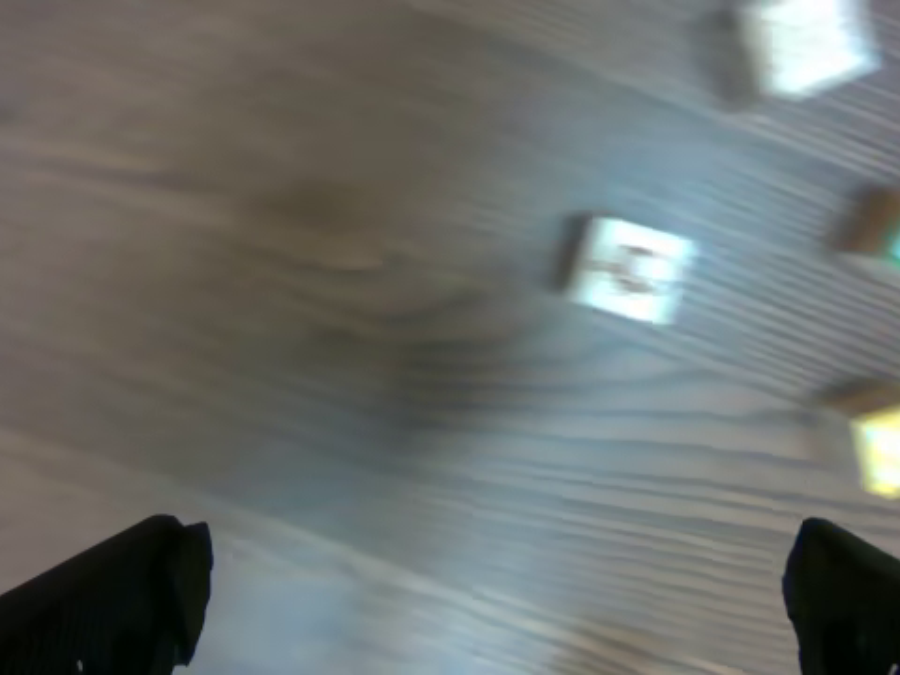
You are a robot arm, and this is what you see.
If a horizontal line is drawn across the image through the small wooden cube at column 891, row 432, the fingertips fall below it.
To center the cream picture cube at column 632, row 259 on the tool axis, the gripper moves 5.5 cm to the right and 0.5 cm up.
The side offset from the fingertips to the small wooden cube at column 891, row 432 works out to 15.1 cm to the right.
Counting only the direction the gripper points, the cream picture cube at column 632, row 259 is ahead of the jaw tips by 12.8 cm.
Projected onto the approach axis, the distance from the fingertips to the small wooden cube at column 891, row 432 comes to 11.1 cm.
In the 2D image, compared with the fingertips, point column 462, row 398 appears higher.
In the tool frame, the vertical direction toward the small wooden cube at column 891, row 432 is down.
